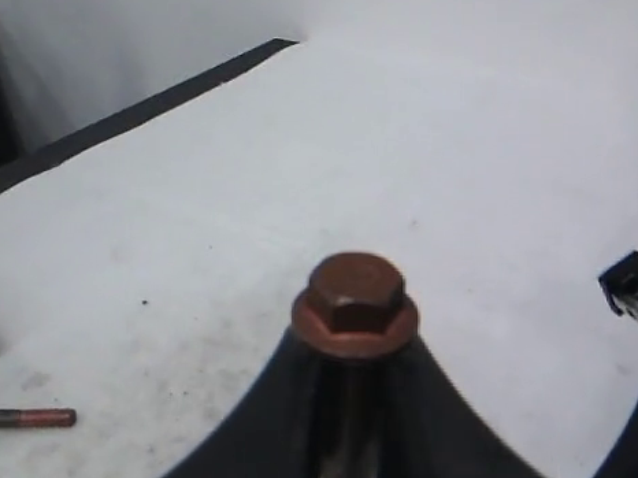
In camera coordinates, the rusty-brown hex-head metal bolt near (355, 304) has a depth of 10.2cm.
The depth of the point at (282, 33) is 88.8cm.
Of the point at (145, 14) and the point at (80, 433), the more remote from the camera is the point at (145, 14).
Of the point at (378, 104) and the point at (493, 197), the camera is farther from the point at (378, 104).
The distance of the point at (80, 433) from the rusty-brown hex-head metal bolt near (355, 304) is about 32.2cm.
